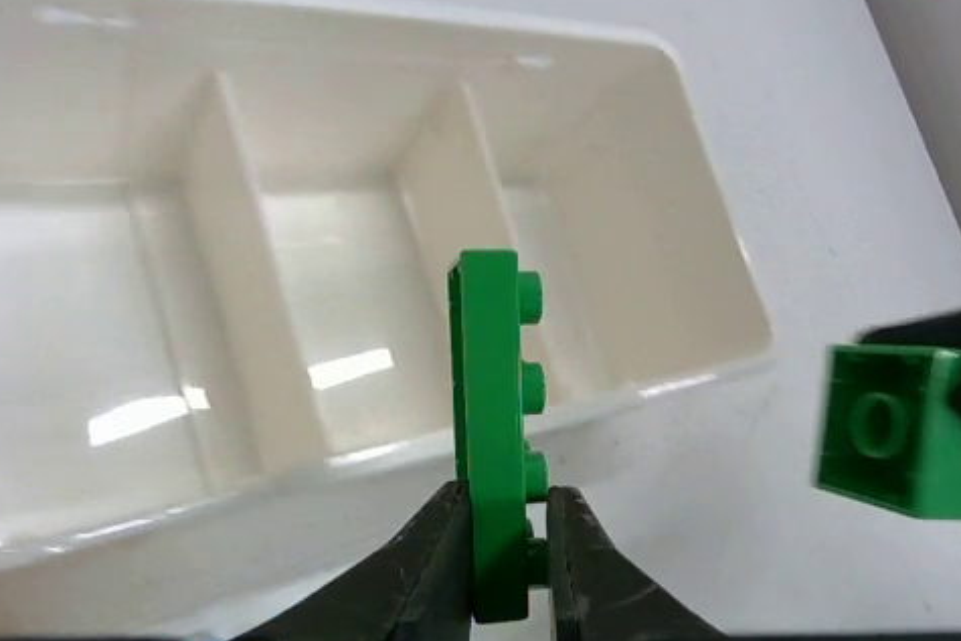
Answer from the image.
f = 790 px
Q: What side-to-side motion aligns the claw with the green plate at x=494, y=427? No need to be exact.
A: 4 millimetres left
Q: Give me the depth of the green plate at x=494, y=427. No need to be exact.
A: Approx. 135 millimetres
